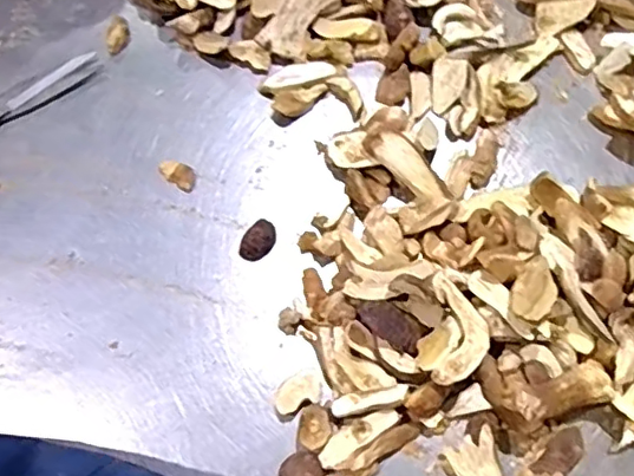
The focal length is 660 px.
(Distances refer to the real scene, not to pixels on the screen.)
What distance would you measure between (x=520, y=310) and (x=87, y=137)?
0.290 m

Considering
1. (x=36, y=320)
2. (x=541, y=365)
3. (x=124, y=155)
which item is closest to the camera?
(x=541, y=365)

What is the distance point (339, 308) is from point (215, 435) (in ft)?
0.318

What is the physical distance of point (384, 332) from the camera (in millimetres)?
349

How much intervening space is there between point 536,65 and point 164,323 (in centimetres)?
29.5

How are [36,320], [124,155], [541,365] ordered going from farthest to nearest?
1. [124,155]
2. [36,320]
3. [541,365]

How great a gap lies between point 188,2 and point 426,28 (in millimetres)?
165

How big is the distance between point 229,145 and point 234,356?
13.9 centimetres

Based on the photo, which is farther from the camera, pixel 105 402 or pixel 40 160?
pixel 40 160

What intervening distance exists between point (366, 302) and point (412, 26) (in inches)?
7.90

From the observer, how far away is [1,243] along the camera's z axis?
0.402 metres

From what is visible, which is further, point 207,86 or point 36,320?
point 207,86

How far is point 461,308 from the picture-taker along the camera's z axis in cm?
35.5

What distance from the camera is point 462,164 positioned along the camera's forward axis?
413mm

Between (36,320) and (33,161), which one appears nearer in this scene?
(36,320)

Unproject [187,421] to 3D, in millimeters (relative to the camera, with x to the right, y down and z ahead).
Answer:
(-72, 101, 363)

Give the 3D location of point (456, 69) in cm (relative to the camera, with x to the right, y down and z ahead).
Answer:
(9.0, -10.9, 42.2)

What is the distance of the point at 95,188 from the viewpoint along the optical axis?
418mm

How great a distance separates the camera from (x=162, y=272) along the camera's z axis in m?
0.397

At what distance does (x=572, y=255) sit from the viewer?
373 mm

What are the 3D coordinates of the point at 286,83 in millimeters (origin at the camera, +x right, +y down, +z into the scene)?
(-20, -103, 437)

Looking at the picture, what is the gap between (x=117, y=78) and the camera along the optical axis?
0.447 meters

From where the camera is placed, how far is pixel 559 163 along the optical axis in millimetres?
423
